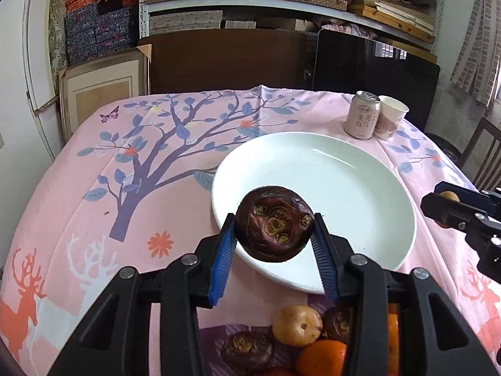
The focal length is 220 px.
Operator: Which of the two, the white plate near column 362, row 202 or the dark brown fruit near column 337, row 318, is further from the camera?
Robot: the white plate
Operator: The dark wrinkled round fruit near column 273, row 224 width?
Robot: about 4.0 centimeters
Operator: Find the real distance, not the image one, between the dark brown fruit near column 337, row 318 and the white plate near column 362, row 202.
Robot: about 17.0 centimeters
